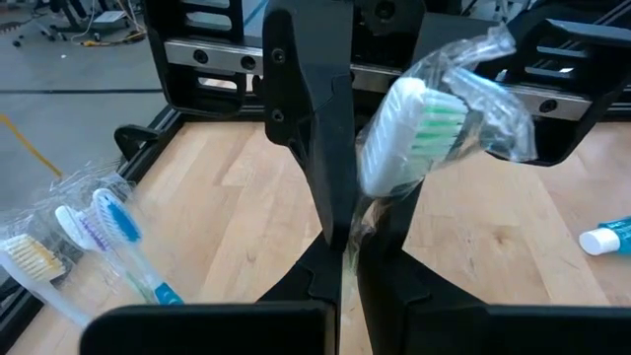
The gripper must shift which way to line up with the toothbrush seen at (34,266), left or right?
Left.
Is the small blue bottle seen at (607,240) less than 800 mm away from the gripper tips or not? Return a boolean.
True
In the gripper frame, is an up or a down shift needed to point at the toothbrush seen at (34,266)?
Down.
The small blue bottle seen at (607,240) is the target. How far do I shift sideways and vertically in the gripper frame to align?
Right 261 mm; down 98 mm.
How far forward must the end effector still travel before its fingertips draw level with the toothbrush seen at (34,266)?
41 mm.
